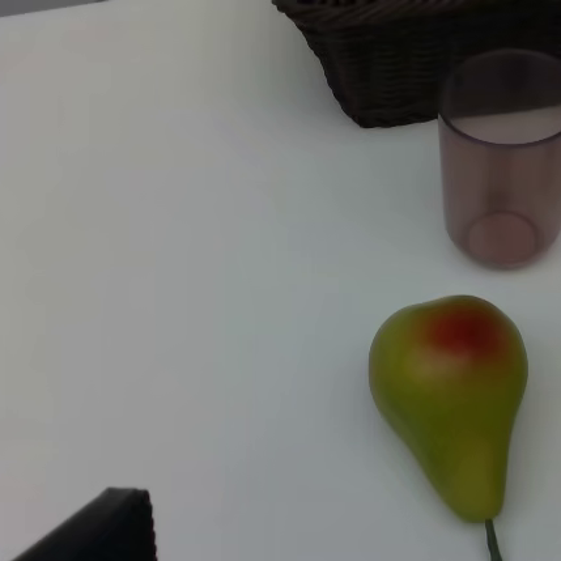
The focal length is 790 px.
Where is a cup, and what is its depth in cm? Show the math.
Position in the image: (513, 107)
Edge pixels: (481, 261), (524, 50)
Size in pixels = sqrt((524 - 481)^2 + (261 - 50)^2) = 215 px
Actual size ≈ 10.8 cm
Distance from the camera = focal length * actual size / size in pixels = 790 * 10.8 / 215 = 39.7 cm
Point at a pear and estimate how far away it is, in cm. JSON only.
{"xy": [449, 366], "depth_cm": 33.5}
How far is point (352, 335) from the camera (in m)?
0.42
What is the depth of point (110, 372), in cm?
40.7
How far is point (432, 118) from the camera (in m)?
0.50
